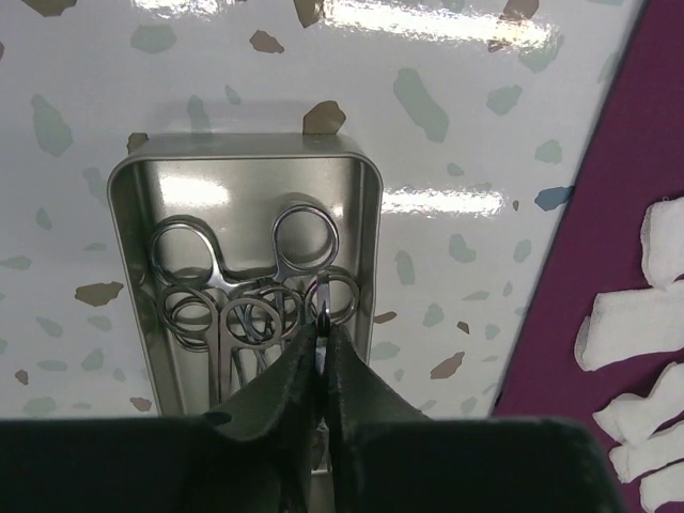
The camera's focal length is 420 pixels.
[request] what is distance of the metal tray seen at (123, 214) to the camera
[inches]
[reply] 6.0 inches.
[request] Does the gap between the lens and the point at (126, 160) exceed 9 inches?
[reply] No.
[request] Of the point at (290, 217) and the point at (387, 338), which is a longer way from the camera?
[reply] The point at (387, 338).
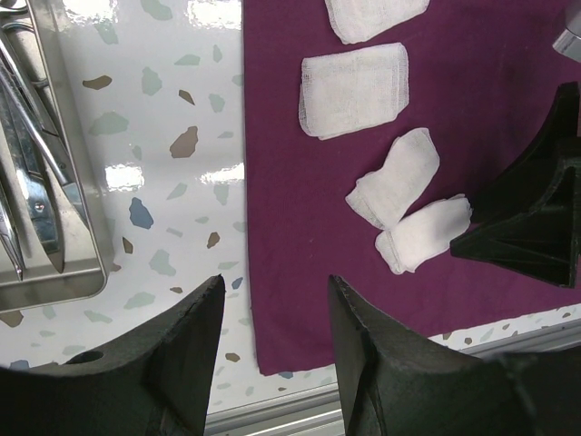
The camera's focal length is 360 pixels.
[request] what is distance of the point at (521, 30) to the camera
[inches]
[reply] 9.7 inches.
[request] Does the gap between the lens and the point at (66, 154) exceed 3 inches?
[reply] Yes.
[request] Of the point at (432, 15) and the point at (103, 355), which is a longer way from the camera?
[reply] The point at (432, 15).
